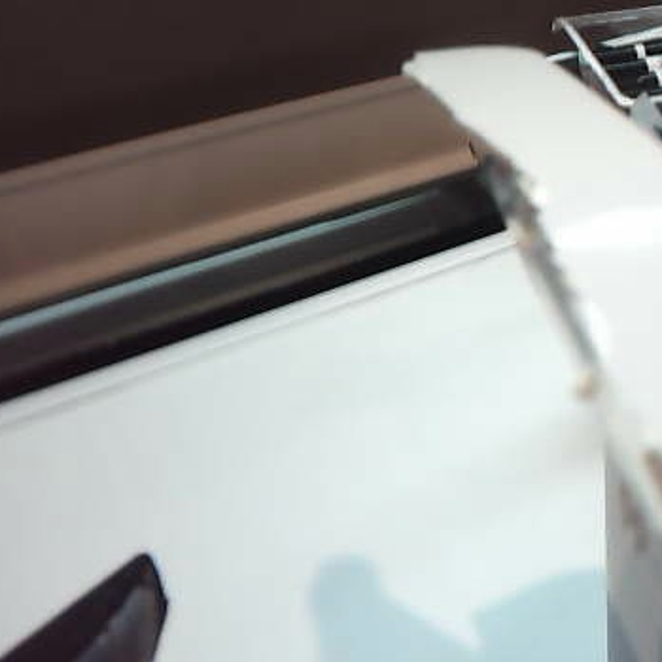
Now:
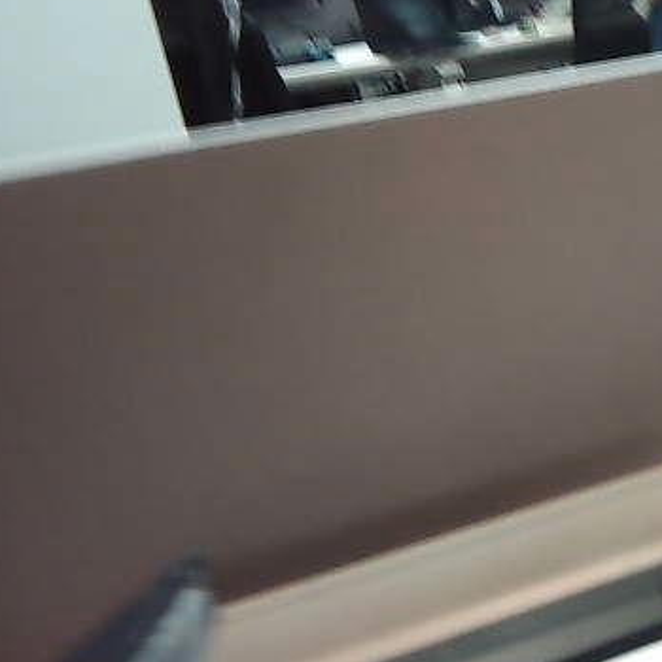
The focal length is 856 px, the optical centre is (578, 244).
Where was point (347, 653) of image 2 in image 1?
[21, 284]
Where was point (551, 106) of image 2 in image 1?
out of view
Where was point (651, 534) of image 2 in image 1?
[427, 147]
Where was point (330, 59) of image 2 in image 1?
out of view
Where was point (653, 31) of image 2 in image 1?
out of view
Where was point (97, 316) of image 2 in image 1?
out of view
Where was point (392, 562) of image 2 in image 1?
[70, 170]
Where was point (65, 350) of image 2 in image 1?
out of view
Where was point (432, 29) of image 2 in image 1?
out of view
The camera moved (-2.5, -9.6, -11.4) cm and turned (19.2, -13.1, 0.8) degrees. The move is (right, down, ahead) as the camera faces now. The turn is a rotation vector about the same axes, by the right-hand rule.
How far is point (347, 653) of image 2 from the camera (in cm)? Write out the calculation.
Match in image 1: (21, 284)
Lens distortion: small
Corrected for the turn = (21, 284) rotated by (-19.2, 13.1, -0.8) degrees = (242, 573)
Parallax in x = 242 - 347 = -105 px
Pixels from centre = 242 - 578 = -336 px
Depth = (focal length × move right - pixels from centre × move ahead) / parallax = (856 × (-2.5) - (-336) × (-11.4)) / (-105) = (-2140 - 3830.4) / (-105) = -5970.4 / (-105) = 56.9 cm
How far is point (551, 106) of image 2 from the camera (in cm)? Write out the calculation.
Match in image 1: out of view, so can't triangulate
Depth by eye ≈ 55.3 cm
